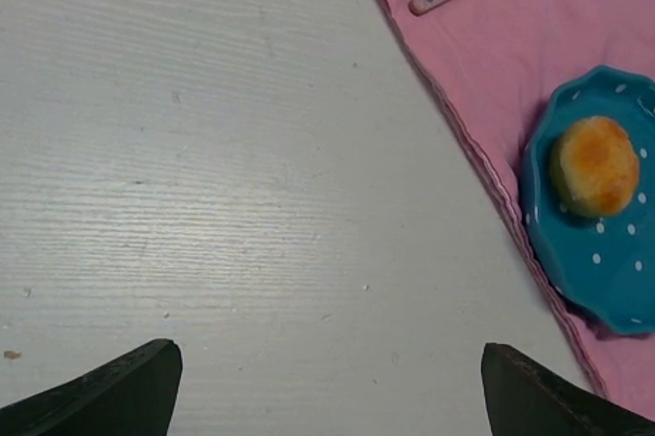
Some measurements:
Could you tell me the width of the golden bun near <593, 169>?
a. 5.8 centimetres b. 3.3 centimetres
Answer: a
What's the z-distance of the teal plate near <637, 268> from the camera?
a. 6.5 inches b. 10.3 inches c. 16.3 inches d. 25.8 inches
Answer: c
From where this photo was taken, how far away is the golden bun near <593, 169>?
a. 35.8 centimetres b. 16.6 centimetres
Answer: a
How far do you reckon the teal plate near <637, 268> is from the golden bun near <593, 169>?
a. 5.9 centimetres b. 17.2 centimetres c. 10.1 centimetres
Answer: c
